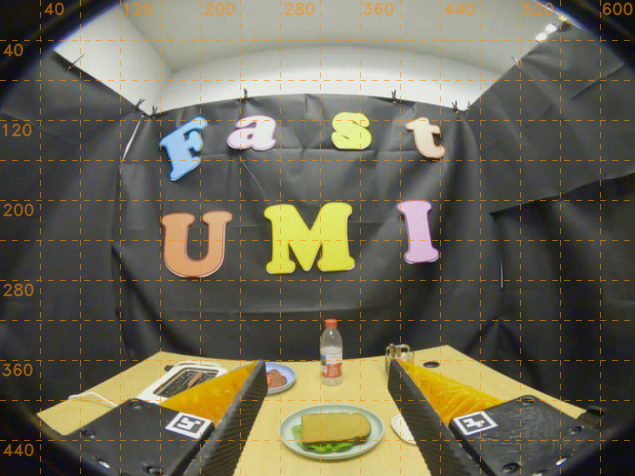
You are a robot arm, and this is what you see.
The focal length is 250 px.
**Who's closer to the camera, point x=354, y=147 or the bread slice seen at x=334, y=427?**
bread slice seen at x=334, y=427

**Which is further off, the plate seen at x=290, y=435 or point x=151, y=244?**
point x=151, y=244

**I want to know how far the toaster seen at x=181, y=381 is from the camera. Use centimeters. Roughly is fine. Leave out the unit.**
33

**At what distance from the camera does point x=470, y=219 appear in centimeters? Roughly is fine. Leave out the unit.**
100

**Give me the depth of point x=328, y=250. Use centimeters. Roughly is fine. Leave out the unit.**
100

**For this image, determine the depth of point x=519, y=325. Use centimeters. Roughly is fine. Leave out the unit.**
77

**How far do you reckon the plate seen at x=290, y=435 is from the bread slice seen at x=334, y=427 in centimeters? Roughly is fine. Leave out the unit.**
9

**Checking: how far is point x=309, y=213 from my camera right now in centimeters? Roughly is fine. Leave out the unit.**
102

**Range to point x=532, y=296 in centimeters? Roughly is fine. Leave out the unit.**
73

